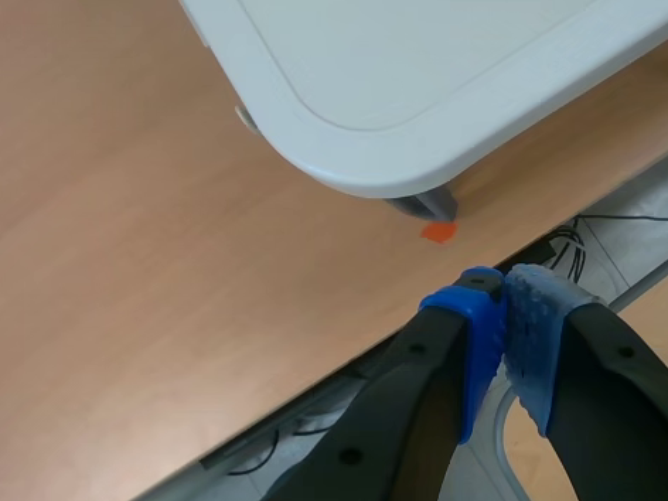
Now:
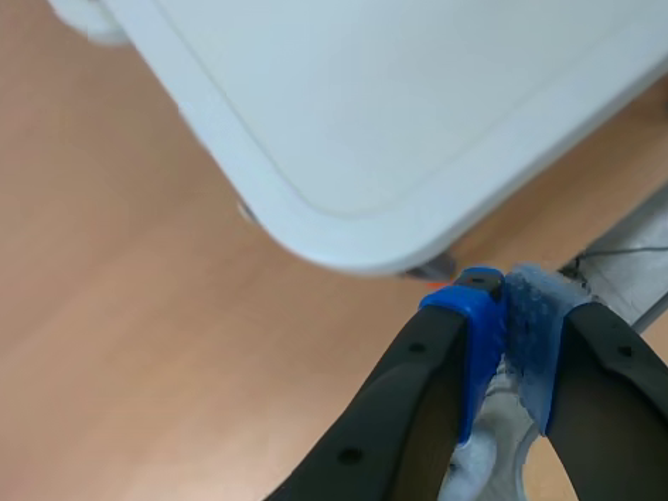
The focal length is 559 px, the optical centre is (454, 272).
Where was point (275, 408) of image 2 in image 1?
[257, 337]
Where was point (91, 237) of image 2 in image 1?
[76, 141]
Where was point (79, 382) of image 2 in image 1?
[56, 292]
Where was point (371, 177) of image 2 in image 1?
[384, 90]
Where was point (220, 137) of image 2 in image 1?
[220, 30]
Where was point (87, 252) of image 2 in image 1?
[70, 157]
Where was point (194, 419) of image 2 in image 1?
[173, 340]
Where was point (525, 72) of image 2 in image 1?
out of view
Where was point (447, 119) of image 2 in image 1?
[473, 34]
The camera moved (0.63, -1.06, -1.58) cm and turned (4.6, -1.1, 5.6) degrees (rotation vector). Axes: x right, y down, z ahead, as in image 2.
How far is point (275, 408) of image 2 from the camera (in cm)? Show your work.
Match in image 1: (257, 337)
Lens distortion: small
Without the rotation = (257, 337) rotated by (-4.6, 1.1, -5.6) degrees = (276, 401)
Parallax in y = 401 − 408 = -7 px, too small to triangulate
Depth ≈ 47.6 cm
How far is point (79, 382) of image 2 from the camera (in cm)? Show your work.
Match in image 1: (56, 292)
Lens distortion: small
Without the rotation = (56, 292) rotated by (-4.6, 1.1, -5.6) degrees = (75, 375)
Parallax in y = 375 − 382 = -7 px, too small to triangulate
Depth ≈ 50.6 cm
